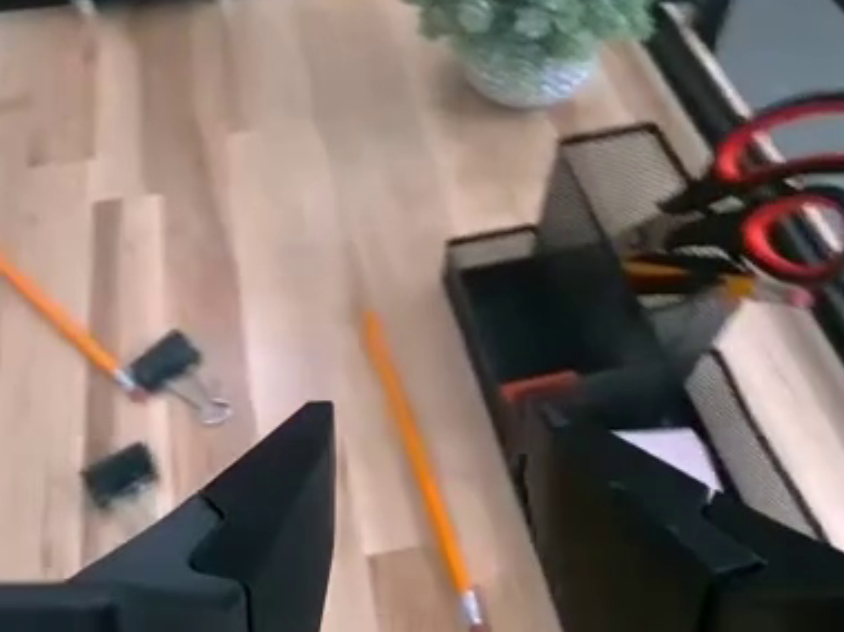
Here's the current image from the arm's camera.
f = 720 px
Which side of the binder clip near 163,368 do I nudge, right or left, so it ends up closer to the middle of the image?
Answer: left
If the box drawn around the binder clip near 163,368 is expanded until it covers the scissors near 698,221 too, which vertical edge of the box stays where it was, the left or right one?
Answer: left
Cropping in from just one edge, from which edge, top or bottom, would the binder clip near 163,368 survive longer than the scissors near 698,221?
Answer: top
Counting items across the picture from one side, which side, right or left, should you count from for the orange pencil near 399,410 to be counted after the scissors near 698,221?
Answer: right
